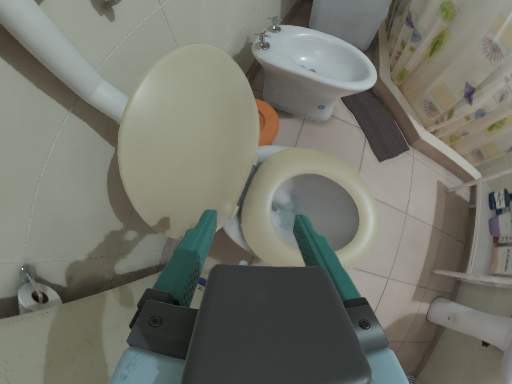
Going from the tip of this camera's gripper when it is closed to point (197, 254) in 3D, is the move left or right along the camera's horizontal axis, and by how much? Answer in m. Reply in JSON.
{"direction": "left", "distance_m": 0.032}

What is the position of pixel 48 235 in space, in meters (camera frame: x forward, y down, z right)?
(0.234, 0.089, -0.425)

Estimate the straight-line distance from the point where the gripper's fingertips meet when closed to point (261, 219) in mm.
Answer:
333

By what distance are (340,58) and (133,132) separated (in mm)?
935

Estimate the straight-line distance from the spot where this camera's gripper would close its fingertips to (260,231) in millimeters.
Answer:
332

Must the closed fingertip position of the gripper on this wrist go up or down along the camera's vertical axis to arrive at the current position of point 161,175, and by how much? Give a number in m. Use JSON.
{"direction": "up", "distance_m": 0.045}

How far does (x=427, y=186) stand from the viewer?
35.49 inches

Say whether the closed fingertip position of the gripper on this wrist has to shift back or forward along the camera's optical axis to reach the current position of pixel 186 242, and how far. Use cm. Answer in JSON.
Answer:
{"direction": "back", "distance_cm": 5.7}

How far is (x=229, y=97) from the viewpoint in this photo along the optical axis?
0.301 meters

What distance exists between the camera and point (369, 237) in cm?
47.7

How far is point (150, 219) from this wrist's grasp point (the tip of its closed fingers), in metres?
0.147

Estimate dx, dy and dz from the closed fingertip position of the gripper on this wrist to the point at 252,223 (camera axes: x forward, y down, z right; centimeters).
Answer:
(32.8, 5.5, -0.9)

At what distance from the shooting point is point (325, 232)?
0.628 m

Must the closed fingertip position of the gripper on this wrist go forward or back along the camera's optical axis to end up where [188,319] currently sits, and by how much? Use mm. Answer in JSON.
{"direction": "back", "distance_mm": 117}

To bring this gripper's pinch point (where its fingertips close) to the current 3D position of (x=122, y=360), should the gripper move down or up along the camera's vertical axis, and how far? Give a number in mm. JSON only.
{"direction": "down", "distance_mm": 19}

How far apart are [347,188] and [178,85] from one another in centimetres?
48.0

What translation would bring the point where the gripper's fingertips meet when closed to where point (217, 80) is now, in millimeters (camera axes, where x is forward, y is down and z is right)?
(88, -189, -57)

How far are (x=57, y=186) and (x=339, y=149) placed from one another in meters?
1.109

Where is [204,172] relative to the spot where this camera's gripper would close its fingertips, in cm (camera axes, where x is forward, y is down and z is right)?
(14.5, -5.6, -8.3)

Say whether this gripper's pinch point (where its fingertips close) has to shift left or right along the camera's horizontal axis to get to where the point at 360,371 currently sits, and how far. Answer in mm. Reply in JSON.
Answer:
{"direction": "right", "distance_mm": 17}
